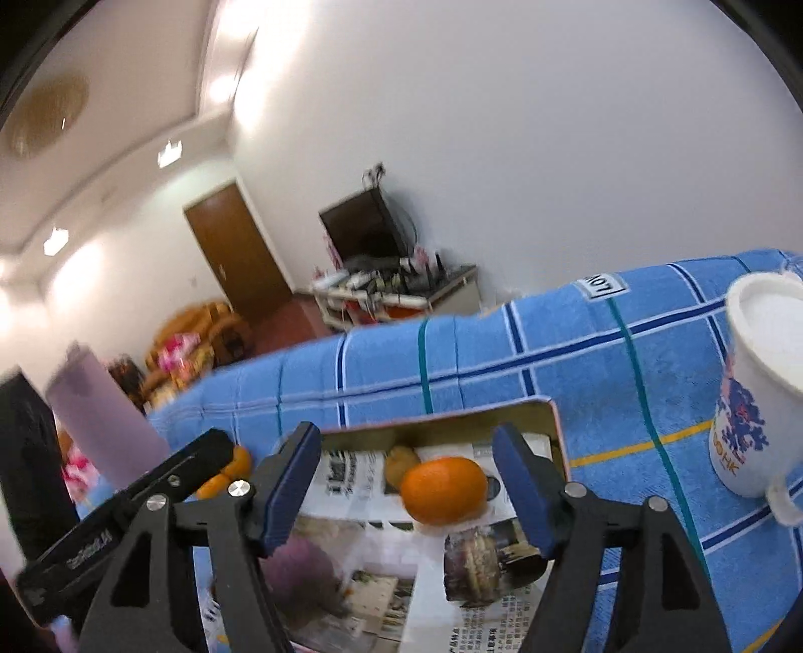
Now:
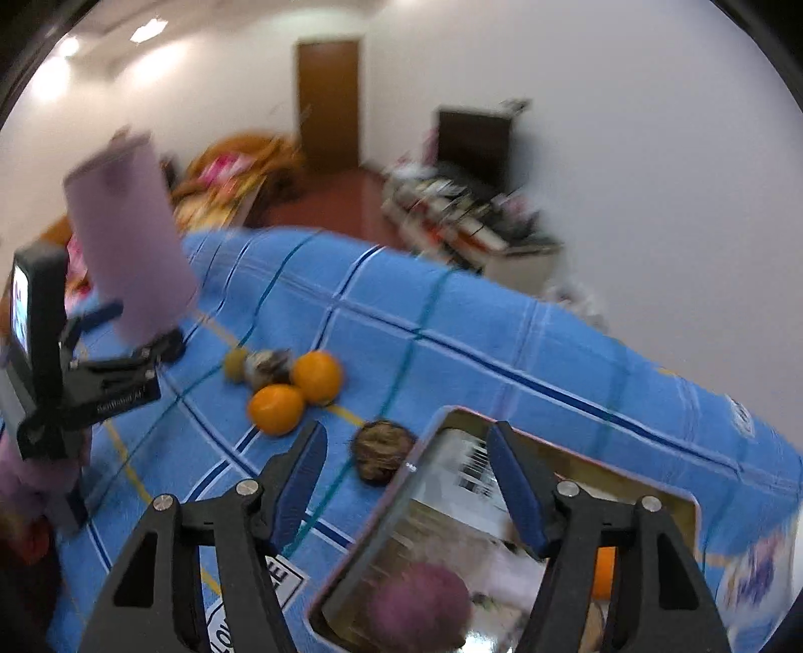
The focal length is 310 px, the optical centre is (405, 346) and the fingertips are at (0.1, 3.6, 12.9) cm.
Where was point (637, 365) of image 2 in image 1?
[443, 325]
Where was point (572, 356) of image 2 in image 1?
[388, 353]
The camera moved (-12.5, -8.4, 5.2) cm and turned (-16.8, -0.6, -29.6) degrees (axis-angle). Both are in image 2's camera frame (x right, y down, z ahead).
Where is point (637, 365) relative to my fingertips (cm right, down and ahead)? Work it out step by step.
Match in image 1: (443, 325)
Lens distortion: too large to triangulate
Depth by eye ≈ 18.7 cm
Right of the camera ≈ 17.8 cm
Down from the camera ≈ 1.5 cm
Offset = (right, down, depth) - fingertips = (17.8, 1.5, 18.7) - (0.1, 3.6, 12.9) = (17.7, -2.1, 5.8) cm
Between the fingers? no
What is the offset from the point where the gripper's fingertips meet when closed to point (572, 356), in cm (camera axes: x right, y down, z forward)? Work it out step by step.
Match in image 1: (388, 353)
Lens distortion: too large to triangulate
Depth by eye ≈ 19.8 cm
Right of the camera ≈ 12.0 cm
Down from the camera ≈ 0.7 cm
Offset = (right, down, depth) - fingertips = (12.0, 0.7, 19.8) - (0.1, 3.6, 12.9) = (11.9, -2.9, 6.9) cm
Between the fingers? no
